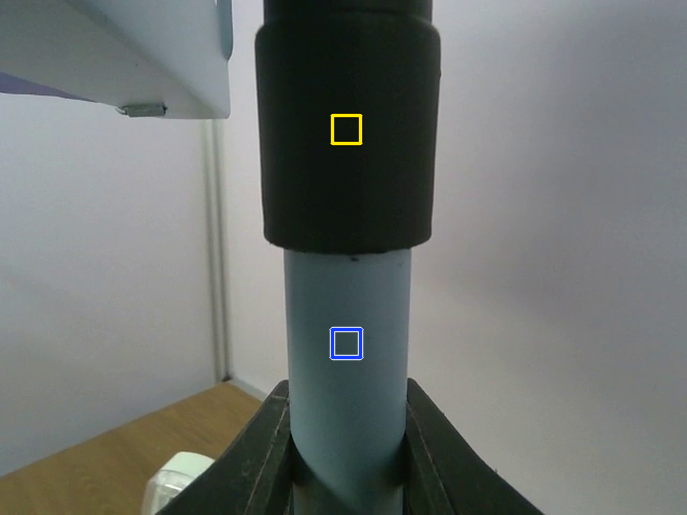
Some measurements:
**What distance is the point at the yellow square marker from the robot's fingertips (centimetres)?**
6.4

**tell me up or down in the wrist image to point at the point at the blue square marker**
up

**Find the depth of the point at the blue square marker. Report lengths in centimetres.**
6.2

